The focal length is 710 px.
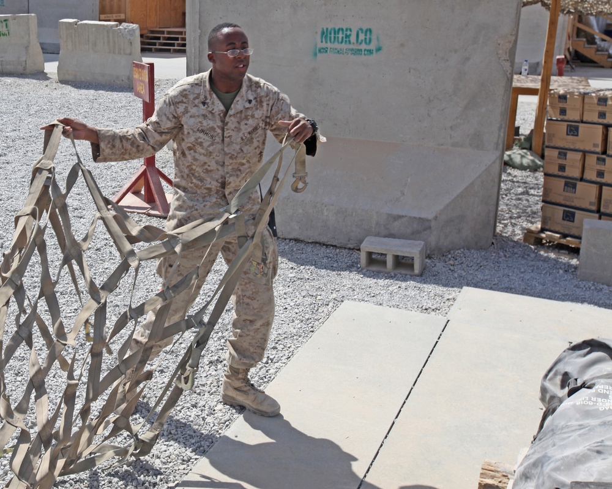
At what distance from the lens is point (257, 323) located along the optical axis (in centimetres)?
339

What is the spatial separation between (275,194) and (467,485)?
1502 mm

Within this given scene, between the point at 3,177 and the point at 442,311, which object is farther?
the point at 3,177

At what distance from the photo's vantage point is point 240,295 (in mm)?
3381

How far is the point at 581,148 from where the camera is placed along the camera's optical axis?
623 centimetres

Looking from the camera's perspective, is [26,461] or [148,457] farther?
[148,457]

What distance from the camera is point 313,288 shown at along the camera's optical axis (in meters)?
5.25

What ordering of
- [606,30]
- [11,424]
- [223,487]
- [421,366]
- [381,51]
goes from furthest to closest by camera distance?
1. [606,30]
2. [381,51]
3. [421,366]
4. [223,487]
5. [11,424]

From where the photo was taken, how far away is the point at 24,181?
738cm

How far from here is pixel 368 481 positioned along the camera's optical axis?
3.06 metres

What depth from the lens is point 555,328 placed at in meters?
4.60

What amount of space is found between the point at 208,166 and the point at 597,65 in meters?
21.2

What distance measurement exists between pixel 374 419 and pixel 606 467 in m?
1.62

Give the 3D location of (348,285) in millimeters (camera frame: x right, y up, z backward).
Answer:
(322, -313, -5340)

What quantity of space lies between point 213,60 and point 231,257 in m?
0.90

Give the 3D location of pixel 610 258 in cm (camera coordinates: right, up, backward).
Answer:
(237, -11, -550)

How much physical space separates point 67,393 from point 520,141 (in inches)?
359

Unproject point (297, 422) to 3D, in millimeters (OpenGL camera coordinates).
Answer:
(-44, -877, -3482)

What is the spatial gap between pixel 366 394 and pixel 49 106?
30.3 feet

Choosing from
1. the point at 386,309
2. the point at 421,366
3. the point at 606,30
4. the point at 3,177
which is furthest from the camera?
the point at 606,30

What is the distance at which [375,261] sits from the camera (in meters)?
5.89

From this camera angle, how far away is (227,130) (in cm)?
324

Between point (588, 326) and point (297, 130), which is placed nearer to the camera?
point (297, 130)
